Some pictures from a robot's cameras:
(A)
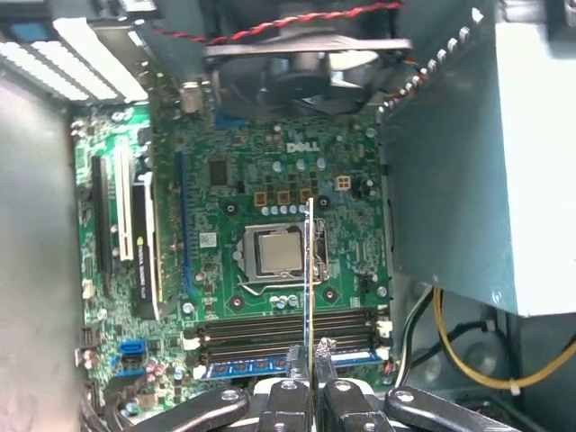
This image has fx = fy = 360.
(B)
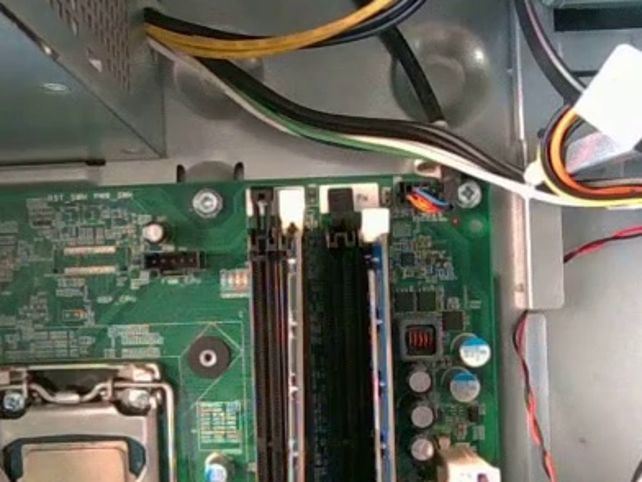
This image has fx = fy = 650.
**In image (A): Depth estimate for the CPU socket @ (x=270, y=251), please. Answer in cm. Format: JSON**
{"answer_cm": 28.3}

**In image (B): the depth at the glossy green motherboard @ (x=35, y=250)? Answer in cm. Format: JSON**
{"answer_cm": 17.9}

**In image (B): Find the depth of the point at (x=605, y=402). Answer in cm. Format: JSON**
{"answer_cm": 20.2}

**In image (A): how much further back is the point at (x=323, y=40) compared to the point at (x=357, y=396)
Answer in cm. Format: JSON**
{"answer_cm": 4.6}

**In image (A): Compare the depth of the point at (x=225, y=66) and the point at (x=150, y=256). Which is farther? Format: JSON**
{"answer": "point at (x=150, y=256)"}

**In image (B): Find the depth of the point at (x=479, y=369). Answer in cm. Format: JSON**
{"answer_cm": 18.1}

